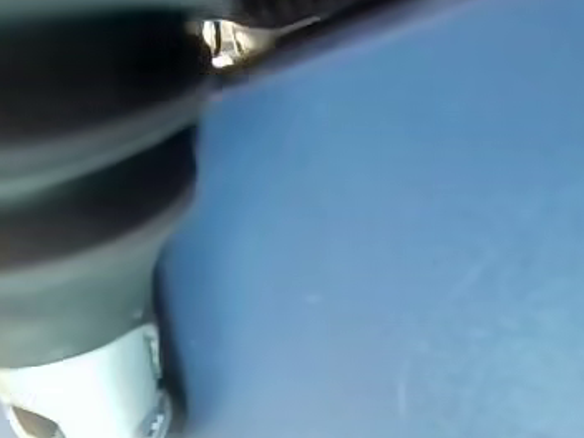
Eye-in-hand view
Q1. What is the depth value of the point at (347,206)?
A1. 2.7 in

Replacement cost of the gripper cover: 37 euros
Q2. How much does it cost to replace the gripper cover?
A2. Replacing the gripper cover costs 37 euros.

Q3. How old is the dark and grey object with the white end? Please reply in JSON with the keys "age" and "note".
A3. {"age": null, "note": "The photo can't show how old the object is."}

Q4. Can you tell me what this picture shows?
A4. A blurry close-up shows a plain blue surface filling most of the view, with a rounded dark and grey object with a white end on the left and a shiny metallic bit near the top.

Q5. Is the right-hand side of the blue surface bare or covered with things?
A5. Bare, apart from faint marks

